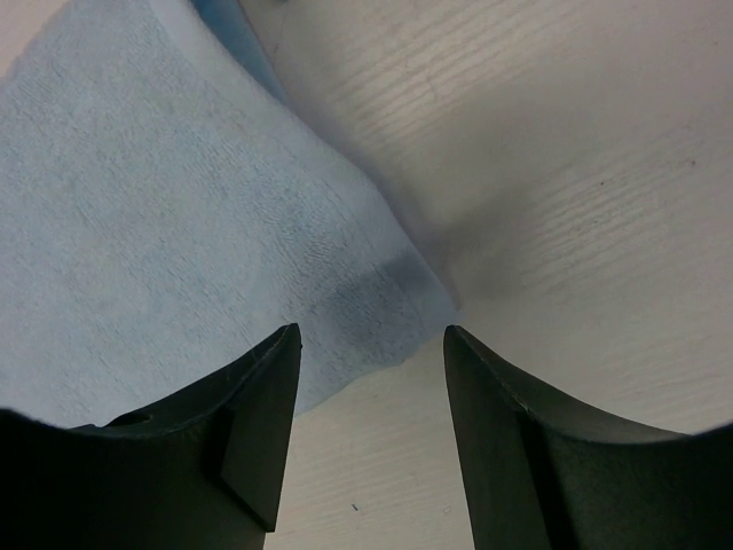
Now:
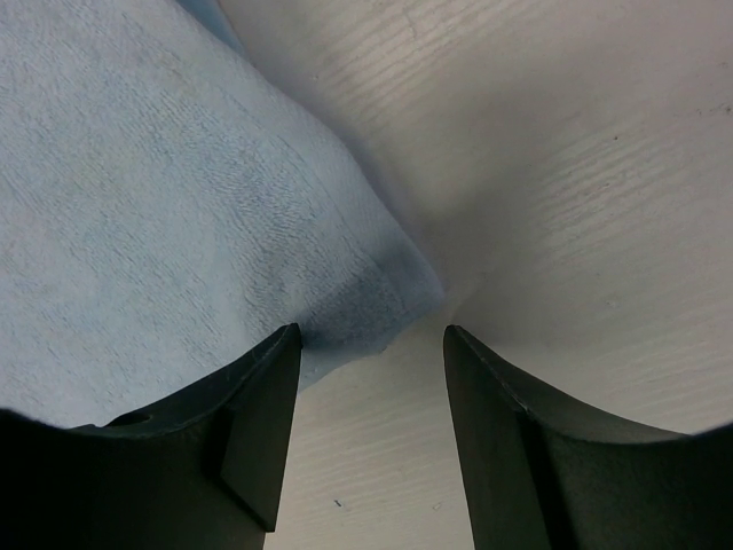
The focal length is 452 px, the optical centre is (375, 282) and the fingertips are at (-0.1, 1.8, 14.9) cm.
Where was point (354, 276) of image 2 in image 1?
[380, 296]
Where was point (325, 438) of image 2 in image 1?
[345, 445]
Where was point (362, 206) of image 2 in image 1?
[389, 238]
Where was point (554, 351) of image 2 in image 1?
[554, 364]
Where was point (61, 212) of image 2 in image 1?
[124, 237]
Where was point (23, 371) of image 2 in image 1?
[74, 379]
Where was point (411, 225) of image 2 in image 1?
[430, 253]
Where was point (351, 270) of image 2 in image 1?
[377, 292]
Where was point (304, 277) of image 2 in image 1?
[334, 300]
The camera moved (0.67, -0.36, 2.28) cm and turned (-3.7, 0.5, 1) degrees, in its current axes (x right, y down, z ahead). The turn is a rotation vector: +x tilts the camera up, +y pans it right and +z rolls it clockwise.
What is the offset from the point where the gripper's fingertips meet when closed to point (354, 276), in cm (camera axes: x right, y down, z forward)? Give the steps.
Same point in image 1: (380, 296)
Lens distortion: small
Without the rotation = (380, 296) rotated by (3.7, -0.5, -1) degrees = (376, 267)
Shift in x = 376 - 354 = 22 px
Pixels from centre = 376 - 375 = 1 px
Depth = (focal length * move right - pixels from centre * move ahead) / shift = (452 * 0.67 - 1 * 2.28) / 22 = (302.84 - 2.28) / 22 = 300.56 / 22 = 13.7 cm
Right of the camera = (x - centre x) * depth / focal length = (354 - 375) * 13.7 / 452 = -0.6 cm
Down from the camera = (y - centre y) * depth / focal length = (276 - 282) * 13.7 / 452 = -0.2 cm
Offset = (right, down, depth) - fingertips = (-0.6, -0.2, 13.7) - (-0.1, 1.8, 14.9) = (-0.5, -2.0, -1.2) cm
Between the fingers? no
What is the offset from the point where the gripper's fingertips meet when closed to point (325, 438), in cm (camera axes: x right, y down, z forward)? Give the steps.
Same point in image 1: (345, 445)
Lens distortion: small
Without the rotation = (345, 445) rotated by (3.7, -0.5, -1) degrees = (344, 413)
Shift in y = 413 - 438 = -25 px
Pixels from centre = 413 - 282 = 131 px
Depth = (focal length * move down - pixels from centre * move ahead) / shift = (452 * (-0.36) - 131 * 2.28) / (-25) = (-162.72 - 298.68) / (-25) = -461.4 / (-25) = 18.5 cm
Right of the camera = (x - centre x) * depth / focal length = (325 - 375) * 18.5 / 452 = -2.0 cm
Down from the camera = (y - centre y) * depth / focal length = (438 - 282) * 18.5 / 452 = 6.4 cm
Offset = (right, down, depth) - fingertips = (-2.0, 6.4, 18.5) - (-0.1, 1.8, 14.9) = (-1.9, 4.6, 3.6) cm
Between the fingers? no
